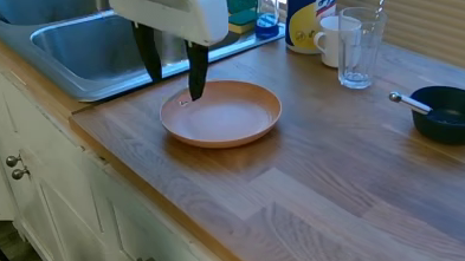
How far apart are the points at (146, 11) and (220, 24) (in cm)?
11.8
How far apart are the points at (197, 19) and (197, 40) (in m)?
0.038
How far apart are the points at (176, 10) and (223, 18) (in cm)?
5.9
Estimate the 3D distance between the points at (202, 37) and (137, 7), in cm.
12.2
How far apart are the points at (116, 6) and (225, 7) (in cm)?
18.5
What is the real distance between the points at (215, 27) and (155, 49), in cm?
15.6
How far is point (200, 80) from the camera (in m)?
0.632
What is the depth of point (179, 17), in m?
0.570
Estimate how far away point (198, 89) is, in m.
0.637
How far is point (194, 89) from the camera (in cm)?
63.0
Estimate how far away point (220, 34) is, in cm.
56.1
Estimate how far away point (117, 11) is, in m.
0.650
